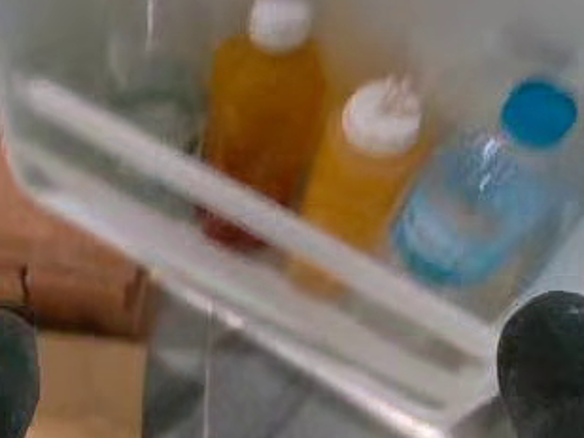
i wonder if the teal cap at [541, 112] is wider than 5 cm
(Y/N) N
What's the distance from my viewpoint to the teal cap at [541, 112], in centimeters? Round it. ~33 cm
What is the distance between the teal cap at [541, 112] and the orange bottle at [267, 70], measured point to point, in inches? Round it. ~5 in
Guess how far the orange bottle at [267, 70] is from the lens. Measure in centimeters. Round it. ~40 cm
